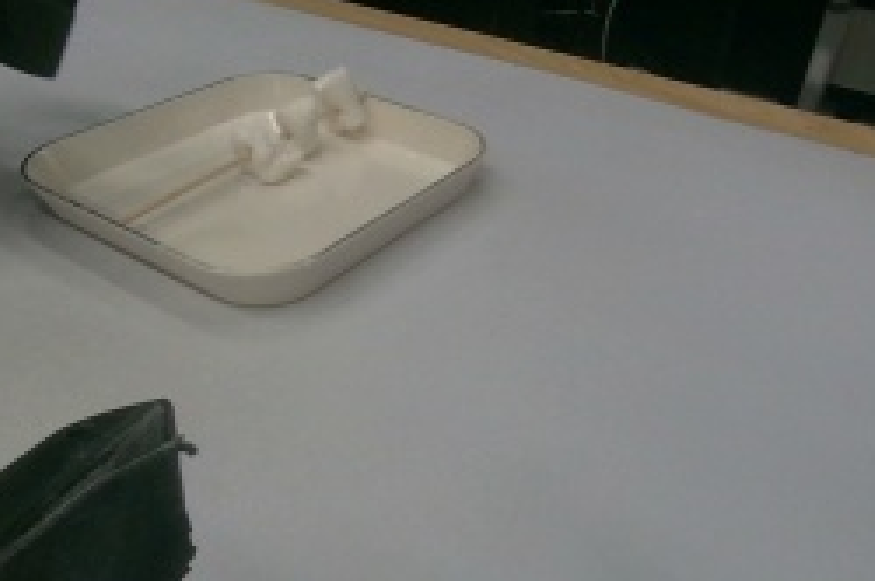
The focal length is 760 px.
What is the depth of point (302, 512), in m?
0.199
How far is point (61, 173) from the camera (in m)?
0.317
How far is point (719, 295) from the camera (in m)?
0.281
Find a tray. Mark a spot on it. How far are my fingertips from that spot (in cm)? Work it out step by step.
Where the fingertips would meet: pixel (534, 432), depth ≈ 11.2 cm
Tray: pixel (278, 285), depth ≈ 25.5 cm
Ahead = object depth − fingertip depth = 25.5 − 11.2 = 14.3 cm
Right of the fingertips ≈ -7.4 cm
Down from the fingertips ≈ -4.1 cm
Distance = √(ahead² + right² + down²) = √(14.3² + (-7.4)² + (-4.1)²) = 16.6 cm
